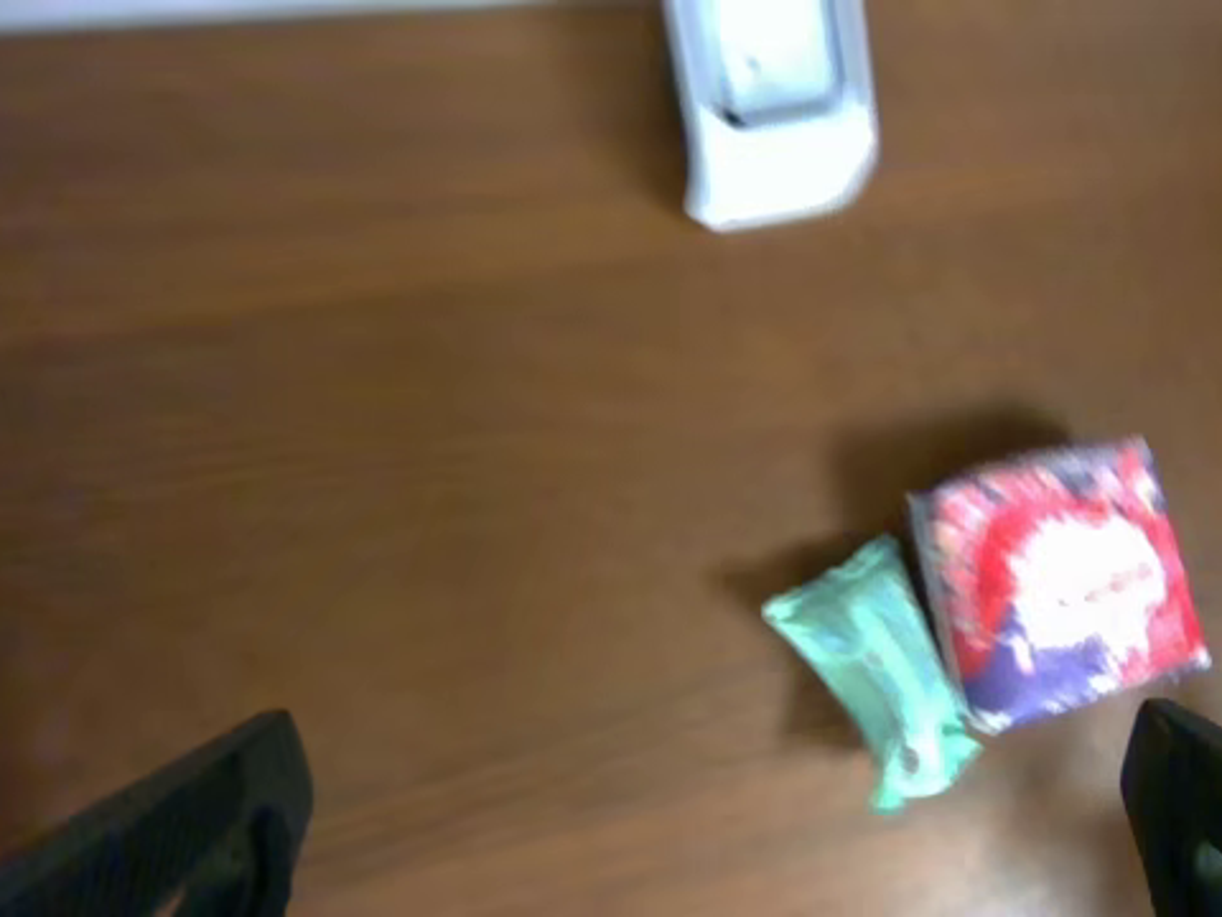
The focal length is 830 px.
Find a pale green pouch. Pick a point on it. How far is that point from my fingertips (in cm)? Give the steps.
Where the fingertips would meet: pixel (715, 753), depth ≈ 9.5 cm
Pale green pouch: pixel (849, 620), depth ≈ 40.9 cm
Forward = object depth - fingertip depth = 40.9 - 9.5 = 31.4 cm
Right of the fingertips ≈ 6.3 cm
Down from the fingertips ≈ 4.5 cm
Distance = √(forward² + right² + down²) = √(31.4² + 6.3² + 4.5²) = 32.3 cm
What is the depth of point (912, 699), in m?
0.40
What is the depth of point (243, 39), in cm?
40.8
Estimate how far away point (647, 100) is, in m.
0.45
